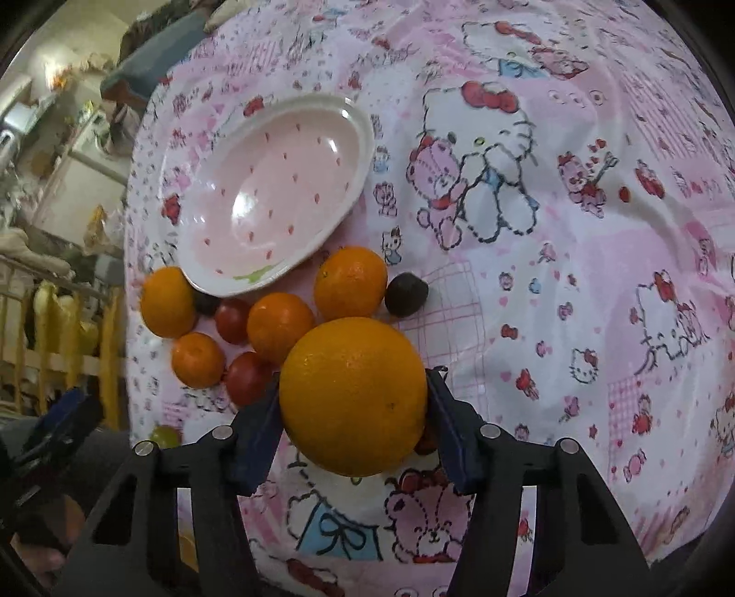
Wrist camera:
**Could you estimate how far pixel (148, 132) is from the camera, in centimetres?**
Somewhere near 31.2 centimetres.

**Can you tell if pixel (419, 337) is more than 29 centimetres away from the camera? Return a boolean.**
false

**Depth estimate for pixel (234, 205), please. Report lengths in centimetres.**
Roughly 24.2 centimetres from the viewpoint.

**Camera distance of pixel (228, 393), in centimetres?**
I'd estimate 16.8 centimetres.

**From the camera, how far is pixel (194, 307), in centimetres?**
It's roughly 21.0 centimetres from the lens.

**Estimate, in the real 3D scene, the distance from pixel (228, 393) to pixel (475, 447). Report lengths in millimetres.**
Best guess: 156 millimetres.

